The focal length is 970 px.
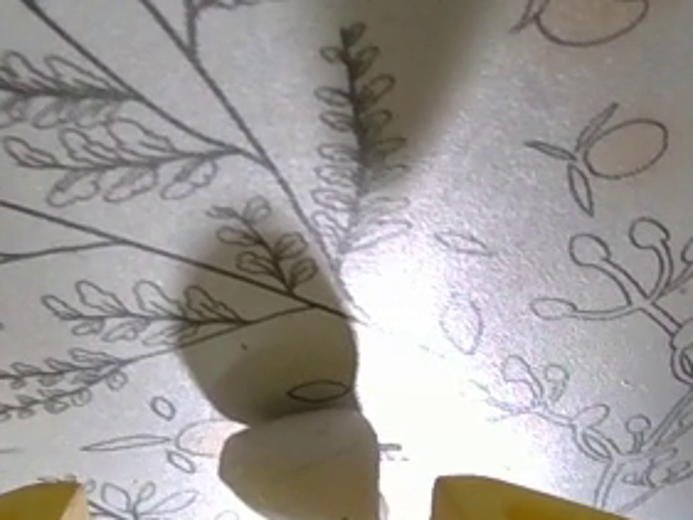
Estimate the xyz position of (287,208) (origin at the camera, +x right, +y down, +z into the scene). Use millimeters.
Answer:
(-5, -4, 78)

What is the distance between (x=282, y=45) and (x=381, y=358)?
0.144 ft

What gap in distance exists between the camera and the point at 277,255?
0.272 feet

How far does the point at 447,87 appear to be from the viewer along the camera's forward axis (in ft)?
0.229

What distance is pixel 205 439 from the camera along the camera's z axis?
108mm

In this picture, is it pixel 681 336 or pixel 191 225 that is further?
pixel 681 336

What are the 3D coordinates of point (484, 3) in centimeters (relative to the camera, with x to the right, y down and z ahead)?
(0.9, -1.7, 6.4)

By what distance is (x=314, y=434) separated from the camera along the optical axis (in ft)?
0.326

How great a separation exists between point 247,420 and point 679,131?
0.054 meters

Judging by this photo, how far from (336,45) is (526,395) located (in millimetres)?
58

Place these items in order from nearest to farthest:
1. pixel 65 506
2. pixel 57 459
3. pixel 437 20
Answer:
pixel 437 20, pixel 65 506, pixel 57 459

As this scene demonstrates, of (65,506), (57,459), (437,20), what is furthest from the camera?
(57,459)

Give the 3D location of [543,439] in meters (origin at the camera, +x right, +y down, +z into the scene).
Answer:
(0.023, 0.021, 0.121)

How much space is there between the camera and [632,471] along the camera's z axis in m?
0.133

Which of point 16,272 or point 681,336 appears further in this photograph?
point 681,336

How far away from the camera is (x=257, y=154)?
72 mm

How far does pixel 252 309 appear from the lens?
3.49 inches

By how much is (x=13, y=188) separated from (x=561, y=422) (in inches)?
2.86

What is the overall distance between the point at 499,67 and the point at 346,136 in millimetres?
12

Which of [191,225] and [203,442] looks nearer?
[191,225]

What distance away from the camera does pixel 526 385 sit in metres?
0.109

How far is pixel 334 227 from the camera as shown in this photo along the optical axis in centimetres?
8.1

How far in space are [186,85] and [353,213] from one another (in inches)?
0.80
